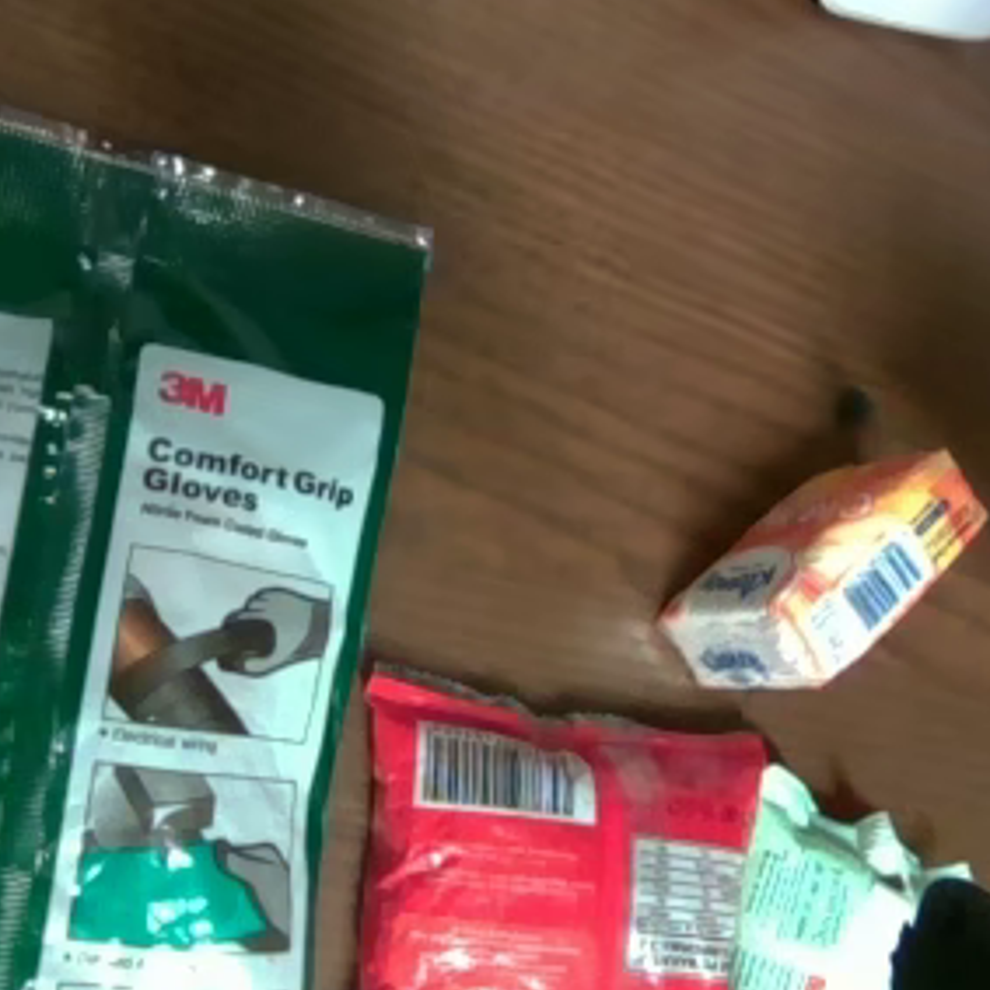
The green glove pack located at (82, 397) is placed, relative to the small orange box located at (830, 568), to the left in this shot.
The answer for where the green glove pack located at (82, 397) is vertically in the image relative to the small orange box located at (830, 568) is up.
